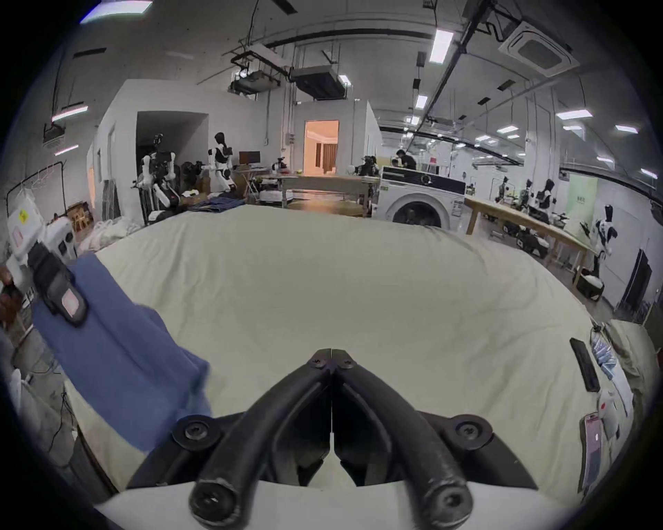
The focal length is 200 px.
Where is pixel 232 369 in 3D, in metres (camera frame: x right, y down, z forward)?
(-0.125, 0.132, 0.206)

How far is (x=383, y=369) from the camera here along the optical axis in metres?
0.225

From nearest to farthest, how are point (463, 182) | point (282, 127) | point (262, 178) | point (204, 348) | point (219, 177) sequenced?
point (204, 348) < point (463, 182) < point (262, 178) < point (219, 177) < point (282, 127)

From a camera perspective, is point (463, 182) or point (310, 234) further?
point (463, 182)

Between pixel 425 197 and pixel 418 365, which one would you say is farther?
pixel 425 197

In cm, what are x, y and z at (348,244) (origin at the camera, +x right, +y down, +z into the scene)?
(5.3, -6.2, 59.0)

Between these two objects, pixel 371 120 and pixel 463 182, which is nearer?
pixel 463 182

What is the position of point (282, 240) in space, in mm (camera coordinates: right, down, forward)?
(-150, -77, 593)

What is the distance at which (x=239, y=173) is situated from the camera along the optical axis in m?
4.010

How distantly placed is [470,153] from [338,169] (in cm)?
537.1

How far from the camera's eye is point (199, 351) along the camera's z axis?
0.717 ft

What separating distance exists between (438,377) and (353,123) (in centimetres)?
654.0

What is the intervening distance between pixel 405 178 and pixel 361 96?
824.5 cm

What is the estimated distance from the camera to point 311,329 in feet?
0.926

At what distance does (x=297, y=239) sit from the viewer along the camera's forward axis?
60.2 cm

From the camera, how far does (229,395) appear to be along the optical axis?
0.173 meters

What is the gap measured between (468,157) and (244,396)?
8.880m

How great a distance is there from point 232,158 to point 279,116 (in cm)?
198.0

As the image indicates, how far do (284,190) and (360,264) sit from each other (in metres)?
1.442

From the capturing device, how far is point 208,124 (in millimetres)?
3311

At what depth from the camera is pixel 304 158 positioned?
581.6 centimetres

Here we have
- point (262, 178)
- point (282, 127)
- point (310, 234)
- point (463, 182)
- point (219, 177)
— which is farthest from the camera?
point (282, 127)

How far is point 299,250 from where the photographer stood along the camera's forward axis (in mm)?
530
